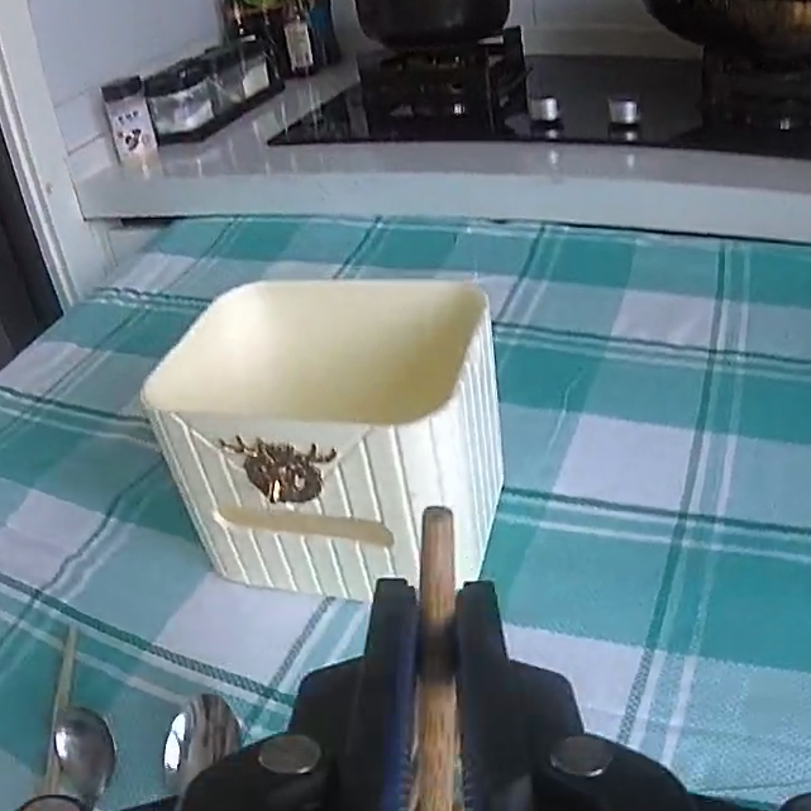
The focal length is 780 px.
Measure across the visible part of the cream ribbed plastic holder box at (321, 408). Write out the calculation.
Real size ≈ 17.6 cm
Edges: (320, 282), (324, 595)
Size in pixels = √((324 - 320)² + (595 - 282)²) = 313 px
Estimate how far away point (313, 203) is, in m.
0.805
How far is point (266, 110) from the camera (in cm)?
105.0
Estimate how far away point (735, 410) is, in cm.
49.3
